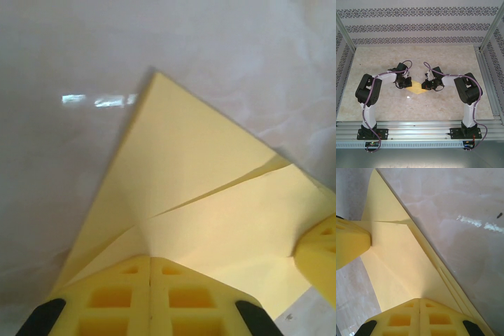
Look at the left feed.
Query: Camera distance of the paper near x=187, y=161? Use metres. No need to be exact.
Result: ~0.09m
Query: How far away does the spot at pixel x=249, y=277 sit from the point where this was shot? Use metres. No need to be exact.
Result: ~0.13m
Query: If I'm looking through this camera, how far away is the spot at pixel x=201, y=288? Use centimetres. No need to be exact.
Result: ~7cm
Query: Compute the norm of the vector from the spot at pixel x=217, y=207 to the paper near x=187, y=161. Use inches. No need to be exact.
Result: ~1in
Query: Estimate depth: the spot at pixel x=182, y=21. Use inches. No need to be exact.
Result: ~3in
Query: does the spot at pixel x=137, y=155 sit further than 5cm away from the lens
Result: yes
